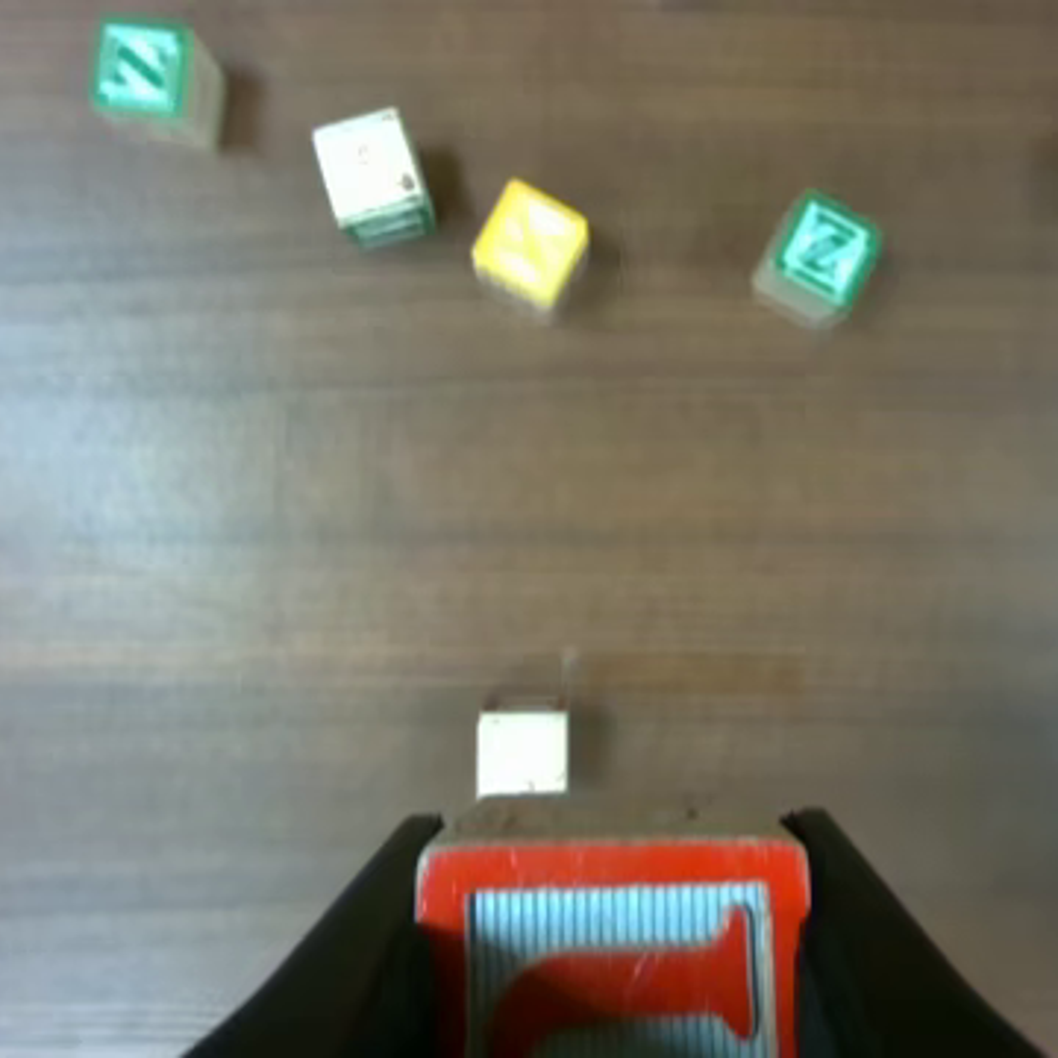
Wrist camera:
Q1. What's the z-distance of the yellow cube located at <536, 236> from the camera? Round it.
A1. About 31 centimetres.

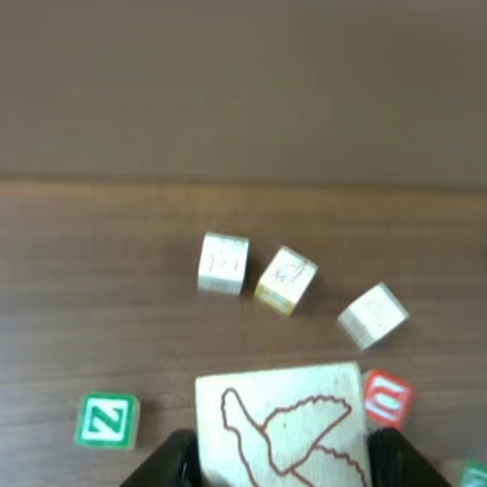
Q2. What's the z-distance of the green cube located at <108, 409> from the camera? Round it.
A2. About 29 centimetres.

